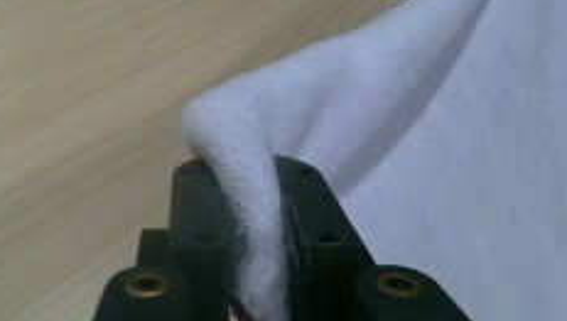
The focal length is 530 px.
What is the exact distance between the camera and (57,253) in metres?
0.228

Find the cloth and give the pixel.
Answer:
(457, 155)

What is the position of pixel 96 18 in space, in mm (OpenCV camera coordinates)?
(-130, -100, 359)

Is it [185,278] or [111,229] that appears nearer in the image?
[185,278]

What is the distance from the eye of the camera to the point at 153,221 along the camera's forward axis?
0.259 metres

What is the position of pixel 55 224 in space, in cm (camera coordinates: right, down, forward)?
(-10.7, 3.0, 23.7)

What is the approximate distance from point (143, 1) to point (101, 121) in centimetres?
14.2

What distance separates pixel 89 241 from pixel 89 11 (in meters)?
0.196

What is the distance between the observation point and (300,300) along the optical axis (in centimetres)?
8.1

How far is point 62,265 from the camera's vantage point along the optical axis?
224 millimetres

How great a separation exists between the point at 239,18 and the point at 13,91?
0.195 m

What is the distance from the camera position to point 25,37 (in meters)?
0.319

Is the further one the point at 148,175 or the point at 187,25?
the point at 187,25

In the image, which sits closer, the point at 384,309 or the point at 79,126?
the point at 384,309

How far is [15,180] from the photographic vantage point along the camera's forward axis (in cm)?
24.6

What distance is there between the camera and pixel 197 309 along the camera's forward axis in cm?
7.6

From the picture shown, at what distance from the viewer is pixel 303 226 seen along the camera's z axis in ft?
0.276

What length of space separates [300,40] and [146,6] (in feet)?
0.405
